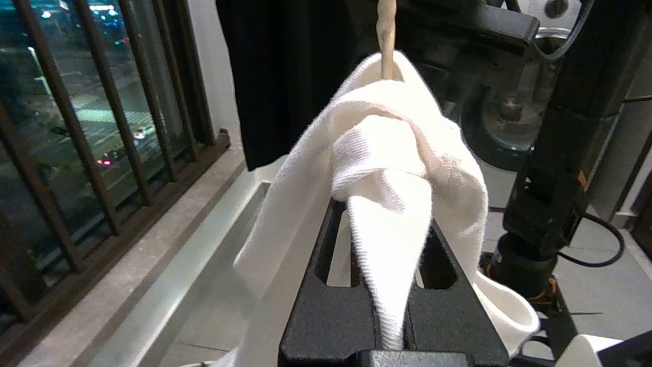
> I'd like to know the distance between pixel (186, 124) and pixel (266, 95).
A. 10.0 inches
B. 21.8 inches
B.
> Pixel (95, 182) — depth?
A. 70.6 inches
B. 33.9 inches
B.
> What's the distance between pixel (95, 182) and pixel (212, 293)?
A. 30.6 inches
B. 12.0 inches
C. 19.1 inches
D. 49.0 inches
C.
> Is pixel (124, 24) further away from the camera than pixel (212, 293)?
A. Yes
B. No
B.
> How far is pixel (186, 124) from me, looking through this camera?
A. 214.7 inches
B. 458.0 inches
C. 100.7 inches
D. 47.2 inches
D.
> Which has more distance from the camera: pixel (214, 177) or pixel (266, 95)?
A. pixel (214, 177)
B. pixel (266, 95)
A.
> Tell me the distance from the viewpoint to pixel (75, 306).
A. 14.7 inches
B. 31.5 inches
B.
